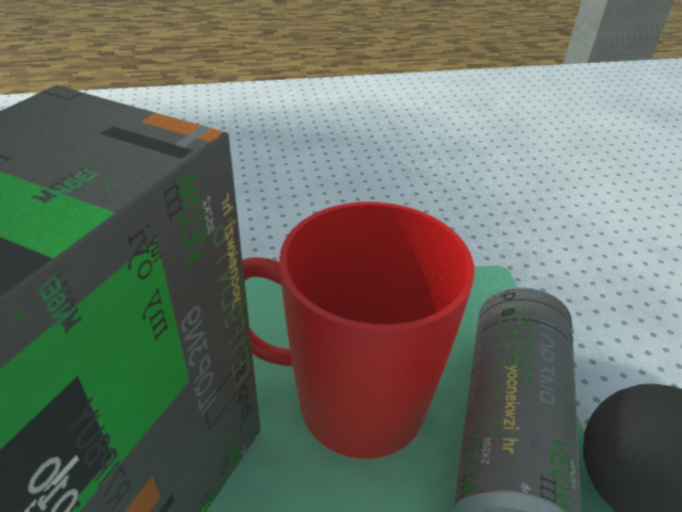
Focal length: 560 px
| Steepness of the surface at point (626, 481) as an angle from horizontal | 75 degrees |
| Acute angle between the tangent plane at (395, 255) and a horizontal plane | 87 degrees |
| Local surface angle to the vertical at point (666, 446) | 55 degrees |
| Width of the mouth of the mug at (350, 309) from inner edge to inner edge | 8.0 cm |
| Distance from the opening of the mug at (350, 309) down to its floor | 10.6 cm |
